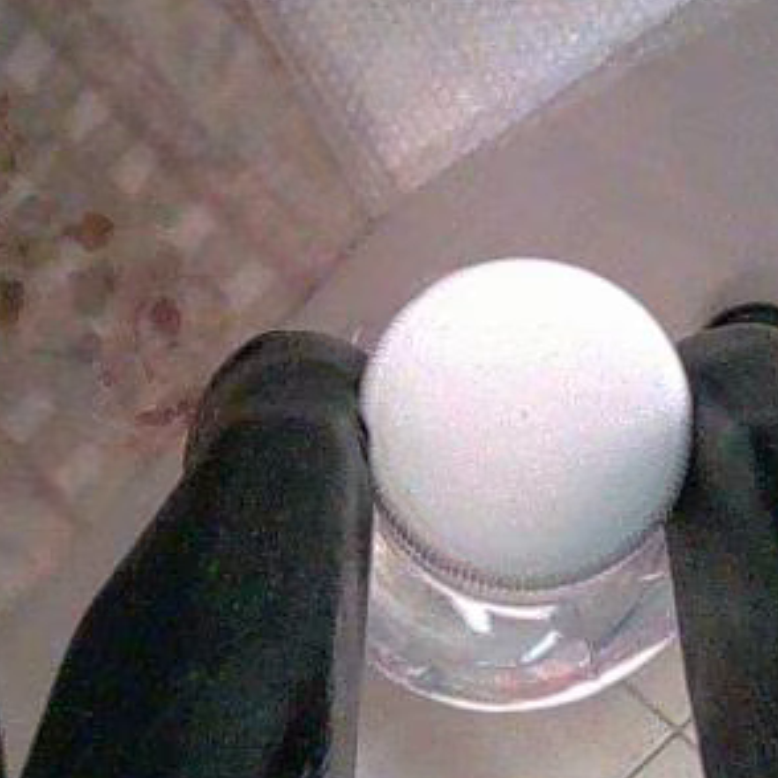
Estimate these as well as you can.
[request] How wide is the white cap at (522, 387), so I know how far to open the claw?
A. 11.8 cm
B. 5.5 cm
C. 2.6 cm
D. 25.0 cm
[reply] C
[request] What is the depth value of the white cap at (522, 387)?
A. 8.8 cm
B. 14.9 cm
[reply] A
